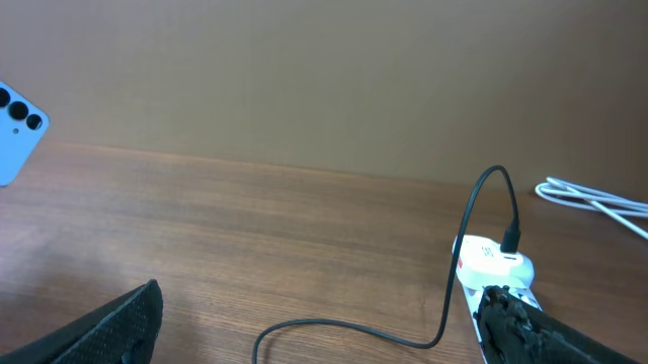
end effector to the phone at column 15, row 129 axial (inches): 7
the socket at column 493, row 265 side relative to gripper (left/right): right
tool-frame planar TCP move to the phone at column 15, row 129 (inches; count left and up as positive): [9, 0]
